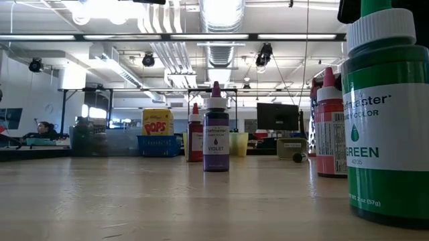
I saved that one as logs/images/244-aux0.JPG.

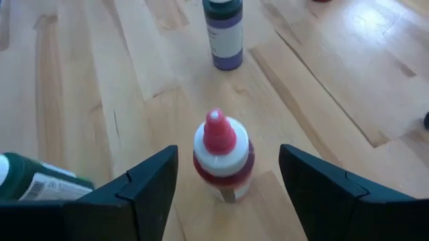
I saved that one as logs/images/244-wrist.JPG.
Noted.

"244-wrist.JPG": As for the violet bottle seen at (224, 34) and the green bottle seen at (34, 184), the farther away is the violet bottle.
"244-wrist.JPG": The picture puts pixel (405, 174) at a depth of 173 millimeters.
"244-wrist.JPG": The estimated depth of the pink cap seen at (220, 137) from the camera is 89 millimeters.
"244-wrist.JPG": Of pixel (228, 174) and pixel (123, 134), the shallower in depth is pixel (228, 174).
